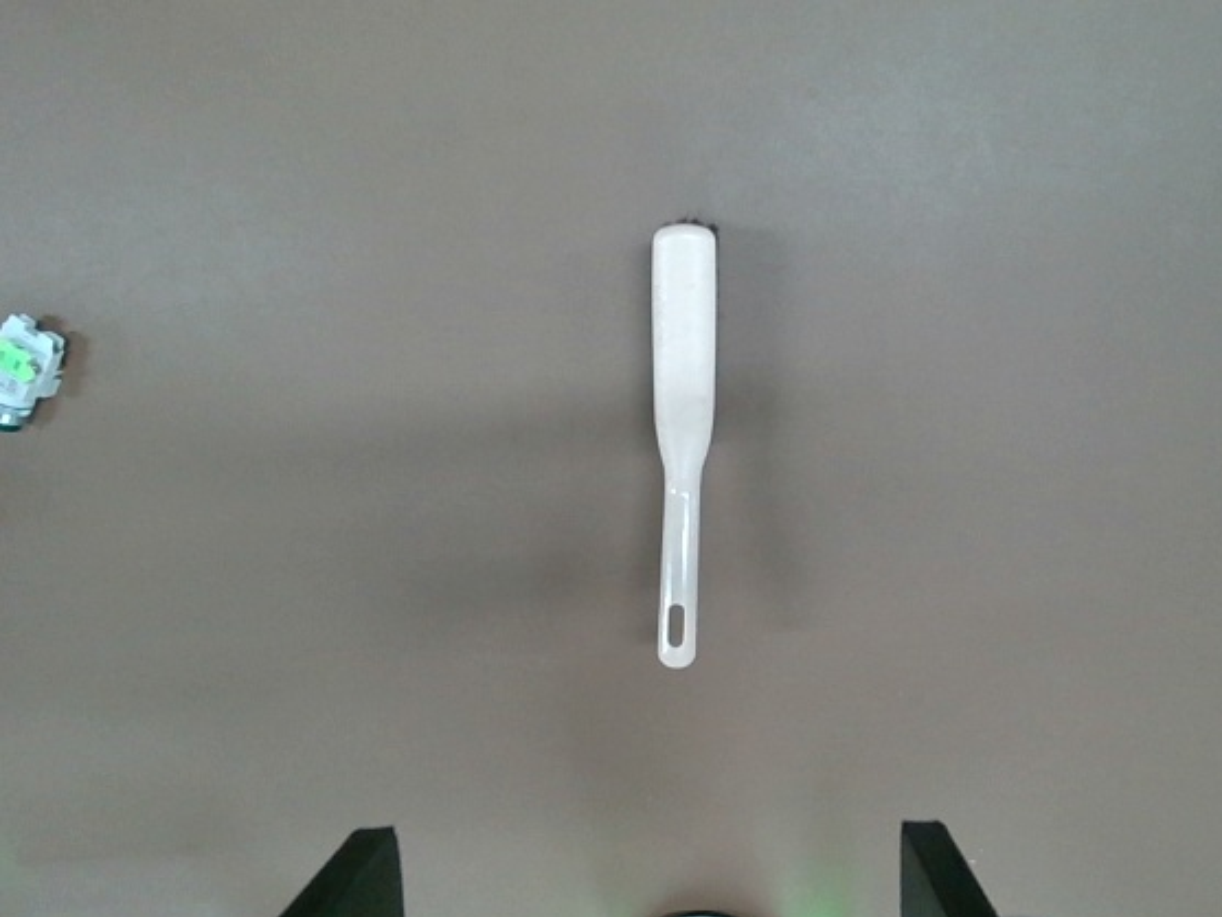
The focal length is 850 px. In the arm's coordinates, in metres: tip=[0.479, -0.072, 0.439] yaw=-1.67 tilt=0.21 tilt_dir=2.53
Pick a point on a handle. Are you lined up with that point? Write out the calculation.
Handle: pixel (681, 499)
Going straight down, the gripper lands at: (750, 428)
Error right in the picture ≈ -0.044 m
Error up in the picture ≈ -0.042 m
Picture right, in the arm's axes = (cos(yaw), sin(yaw)) = (cos(-1.67), sin(-1.67)) = (-0.099, -0.995)
Picture up, in the arm's axes = (-sin(yaw), cos(yaw)) = (0.995, -0.099)
Move = error right × picture right + error up × picture up = -0.044 × (-0.099, -0.995) + (-0.042) × (0.995, -0.099) = (-0.037, 0.048) m
New position = tip + move = (0.479, -0.072) + (-0.037, 0.048) = (0.442, -0.024) m
Distance to move = √((-0.037)² + 0.048²) = 0.061 m
Lined up (within 0.02 m)? 0.061 ≥ 0.02, so no
